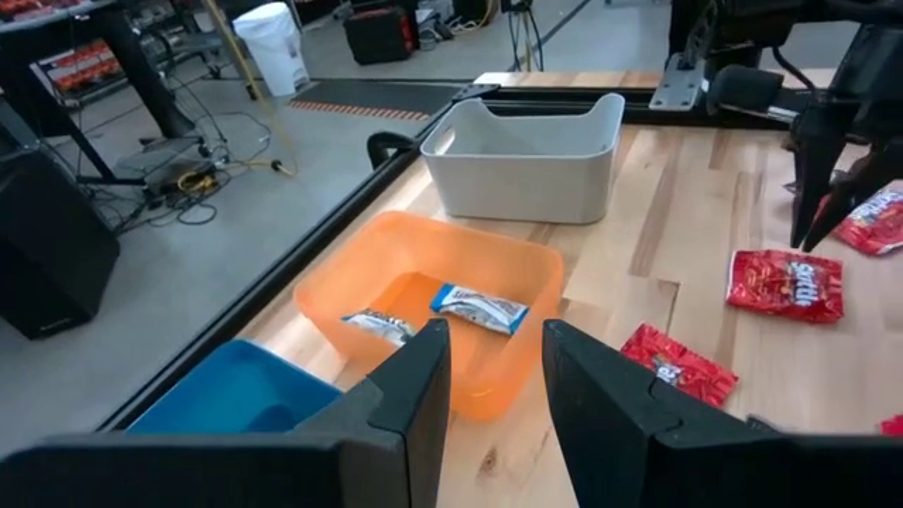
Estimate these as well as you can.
Query: gripper moves left: farther from the orange tray at 409,253?
Result: no
Query: Is the red candy at 782,282 left or right of the fingertips from this viewpoint?
Result: right
Query: In the frame, is the blue tray at 246,392 left or right of the gripper jaws?
Result: left
Query: Gripper should back off from the blue tray at 246,392. Down or up in the image?
Result: up
Query: is the red candy at 782,282 down or up from the blue tray at 246,392 in the photo? one word answer
Result: up
